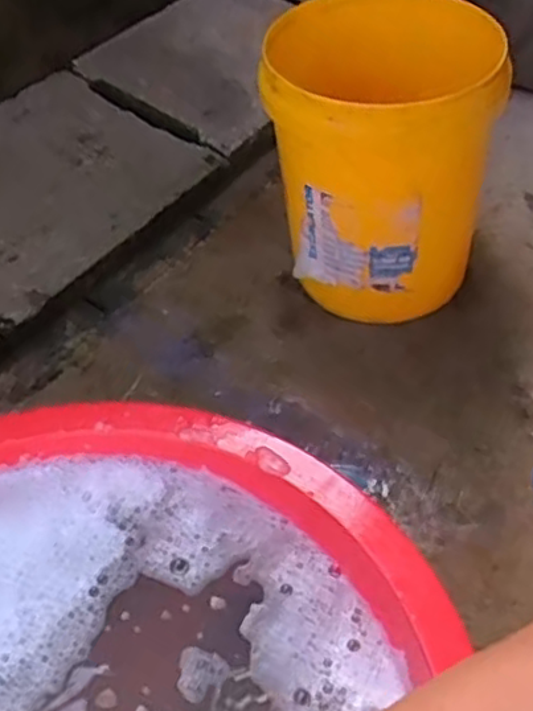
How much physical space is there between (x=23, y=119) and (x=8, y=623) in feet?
3.142

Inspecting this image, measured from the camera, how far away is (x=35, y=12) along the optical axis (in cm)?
146.7

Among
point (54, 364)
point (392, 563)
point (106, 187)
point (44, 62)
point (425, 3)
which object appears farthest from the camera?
point (44, 62)

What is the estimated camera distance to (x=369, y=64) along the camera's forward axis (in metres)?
1.084

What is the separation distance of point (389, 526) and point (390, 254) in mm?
432

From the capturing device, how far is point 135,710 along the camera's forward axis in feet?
2.217

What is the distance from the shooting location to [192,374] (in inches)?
42.35

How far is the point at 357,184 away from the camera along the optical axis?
906 mm

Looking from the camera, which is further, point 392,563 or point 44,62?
point 44,62

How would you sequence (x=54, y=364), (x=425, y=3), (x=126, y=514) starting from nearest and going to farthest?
(x=126, y=514), (x=425, y=3), (x=54, y=364)

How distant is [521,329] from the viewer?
42.56 inches

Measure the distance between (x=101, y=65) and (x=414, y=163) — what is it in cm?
84.2

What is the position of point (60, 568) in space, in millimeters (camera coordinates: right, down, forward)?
(-194, 203, 751)

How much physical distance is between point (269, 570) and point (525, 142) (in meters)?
1.020

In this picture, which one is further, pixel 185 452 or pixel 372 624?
pixel 185 452

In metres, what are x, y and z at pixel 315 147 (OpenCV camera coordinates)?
(0.061, -0.254, 0.917)

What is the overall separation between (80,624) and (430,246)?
644 mm

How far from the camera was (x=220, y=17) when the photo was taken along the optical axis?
5.288 feet

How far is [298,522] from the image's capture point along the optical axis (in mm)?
756

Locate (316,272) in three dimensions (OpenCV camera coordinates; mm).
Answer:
(73, -119, 1086)

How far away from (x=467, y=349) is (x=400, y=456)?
8.36 inches

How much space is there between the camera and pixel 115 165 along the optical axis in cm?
132.4
